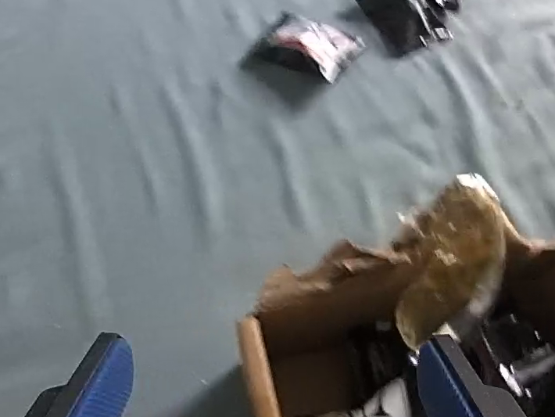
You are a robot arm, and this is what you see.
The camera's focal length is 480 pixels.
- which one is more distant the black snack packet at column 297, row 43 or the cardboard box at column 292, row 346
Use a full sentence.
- Of the black snack packet at column 297, row 43 and the cardboard box at column 292, row 346, the more distant from the viewpoint is the black snack packet.
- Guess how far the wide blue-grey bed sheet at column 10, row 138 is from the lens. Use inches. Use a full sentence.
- Along the camera's viewing axis, the wide blue-grey bed sheet at column 10, row 138 is 11.9 inches out.
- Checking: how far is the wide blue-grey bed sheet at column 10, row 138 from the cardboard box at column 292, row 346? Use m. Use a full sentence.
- The vector from the wide blue-grey bed sheet at column 10, row 138 to the cardboard box at column 292, row 346 has a length of 0.242 meters.
